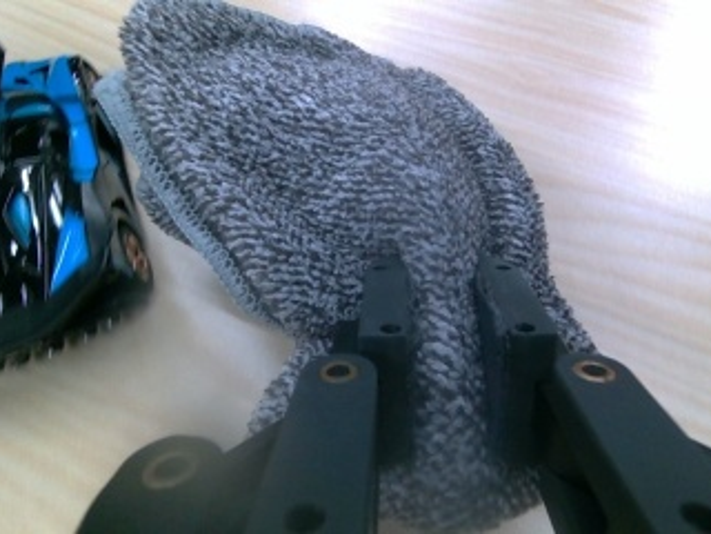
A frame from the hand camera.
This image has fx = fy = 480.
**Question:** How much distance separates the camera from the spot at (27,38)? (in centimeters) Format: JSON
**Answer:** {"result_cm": 25.6}

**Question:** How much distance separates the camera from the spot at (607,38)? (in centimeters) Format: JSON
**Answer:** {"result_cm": 22.1}

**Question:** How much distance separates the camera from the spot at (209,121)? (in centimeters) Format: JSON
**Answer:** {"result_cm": 10.1}

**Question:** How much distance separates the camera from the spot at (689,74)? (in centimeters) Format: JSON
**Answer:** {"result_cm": 20.5}

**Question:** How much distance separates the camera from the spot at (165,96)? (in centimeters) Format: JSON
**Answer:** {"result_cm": 10.3}

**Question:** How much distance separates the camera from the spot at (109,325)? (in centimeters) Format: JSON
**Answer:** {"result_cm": 16.8}

